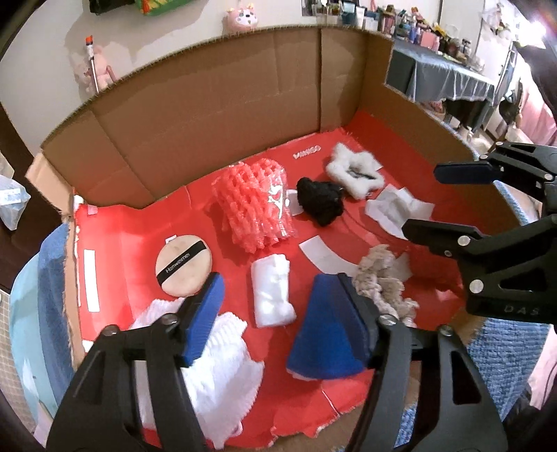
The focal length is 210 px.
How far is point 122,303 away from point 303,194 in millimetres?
178

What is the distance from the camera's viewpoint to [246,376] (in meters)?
0.096

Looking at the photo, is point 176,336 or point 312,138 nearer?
point 176,336

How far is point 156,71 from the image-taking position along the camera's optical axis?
11.4cm

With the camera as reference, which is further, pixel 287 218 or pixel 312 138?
pixel 312 138

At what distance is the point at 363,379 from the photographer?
0.374 ft

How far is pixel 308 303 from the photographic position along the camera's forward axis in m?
0.139

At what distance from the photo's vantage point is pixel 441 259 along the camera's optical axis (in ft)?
0.425

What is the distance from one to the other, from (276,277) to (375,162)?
17.6 centimetres

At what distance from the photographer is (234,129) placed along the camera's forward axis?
0.195 m

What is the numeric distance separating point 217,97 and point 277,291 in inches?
6.46

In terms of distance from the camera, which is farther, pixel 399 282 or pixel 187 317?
pixel 399 282

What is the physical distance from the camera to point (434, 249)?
9.8 cm

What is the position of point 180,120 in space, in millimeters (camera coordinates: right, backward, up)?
(-84, -159, 89)

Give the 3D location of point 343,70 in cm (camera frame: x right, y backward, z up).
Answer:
(7.3, -18.3, 16.6)

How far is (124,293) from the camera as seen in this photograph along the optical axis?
5.52 inches

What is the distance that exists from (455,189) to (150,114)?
29.4cm
